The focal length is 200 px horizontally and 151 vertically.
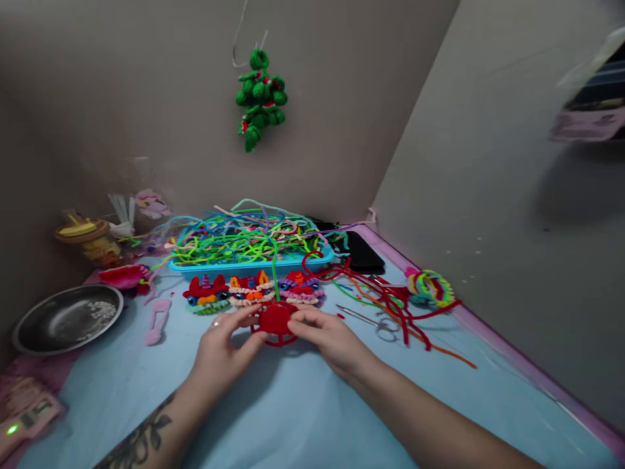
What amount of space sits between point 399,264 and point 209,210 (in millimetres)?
504

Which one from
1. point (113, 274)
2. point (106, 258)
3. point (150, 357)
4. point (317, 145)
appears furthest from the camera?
point (317, 145)

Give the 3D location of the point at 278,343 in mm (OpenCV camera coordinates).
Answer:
(-48, 205, 285)

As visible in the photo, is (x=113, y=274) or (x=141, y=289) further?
(x=141, y=289)

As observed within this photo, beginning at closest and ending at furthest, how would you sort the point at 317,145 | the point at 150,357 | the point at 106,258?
1. the point at 150,357
2. the point at 106,258
3. the point at 317,145

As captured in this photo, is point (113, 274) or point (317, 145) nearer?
point (113, 274)

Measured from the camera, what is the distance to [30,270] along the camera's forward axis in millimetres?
335

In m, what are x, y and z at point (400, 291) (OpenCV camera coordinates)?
(0.175, 0.160, 0.495)

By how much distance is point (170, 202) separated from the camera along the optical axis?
1.420ft

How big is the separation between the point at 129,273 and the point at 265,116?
1.563ft

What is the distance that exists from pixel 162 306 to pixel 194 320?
0.259ft

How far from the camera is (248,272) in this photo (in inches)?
18.93

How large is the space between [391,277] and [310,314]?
10.83 inches

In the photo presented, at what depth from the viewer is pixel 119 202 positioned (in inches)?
16.68

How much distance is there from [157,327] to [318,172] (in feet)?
2.016

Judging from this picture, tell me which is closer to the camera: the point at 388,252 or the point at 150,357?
the point at 150,357

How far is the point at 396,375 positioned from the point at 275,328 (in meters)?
0.148

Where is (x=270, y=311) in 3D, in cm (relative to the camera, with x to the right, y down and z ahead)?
(-6.0, 14.6, 28.6)

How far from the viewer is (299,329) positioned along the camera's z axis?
279 mm

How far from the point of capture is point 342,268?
1.657ft

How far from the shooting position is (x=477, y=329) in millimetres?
440

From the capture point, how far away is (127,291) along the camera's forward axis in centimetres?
35.8

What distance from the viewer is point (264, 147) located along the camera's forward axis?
52.8 centimetres
